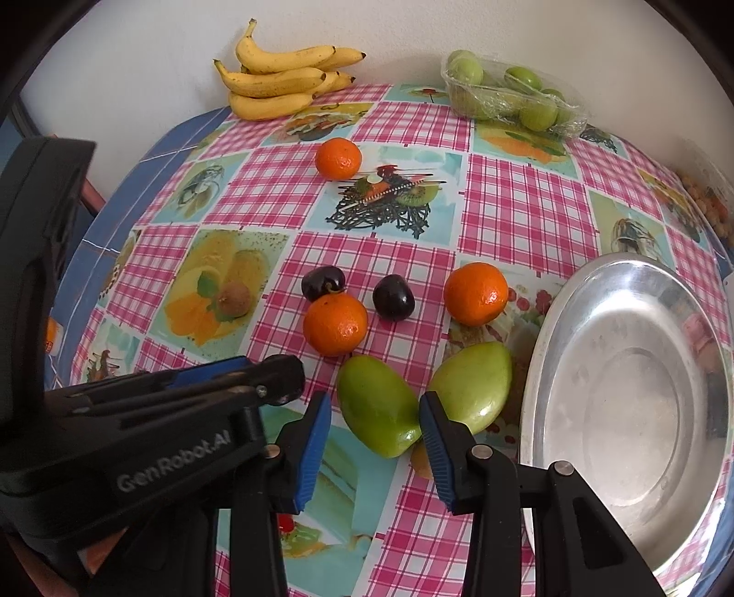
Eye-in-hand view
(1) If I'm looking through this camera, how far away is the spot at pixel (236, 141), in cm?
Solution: 30.5 centimetres, roughly.
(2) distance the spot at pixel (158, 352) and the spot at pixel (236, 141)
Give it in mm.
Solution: Approximately 306 millimetres.
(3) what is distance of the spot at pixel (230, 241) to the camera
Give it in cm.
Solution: About 22.2 centimetres from the camera.
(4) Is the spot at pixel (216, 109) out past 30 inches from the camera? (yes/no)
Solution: no
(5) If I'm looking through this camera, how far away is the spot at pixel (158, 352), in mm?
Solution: Its depth is about 191 millimetres.
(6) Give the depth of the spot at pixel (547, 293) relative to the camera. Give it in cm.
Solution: Roughly 16.5 centimetres from the viewpoint.
